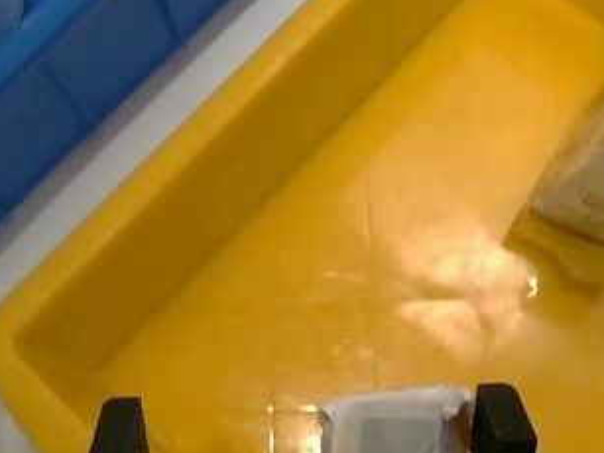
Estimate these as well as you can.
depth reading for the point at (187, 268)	10.4 in.
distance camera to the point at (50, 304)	8.3 in.
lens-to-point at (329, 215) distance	11.0 in.
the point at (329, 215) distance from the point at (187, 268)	2.1 in.
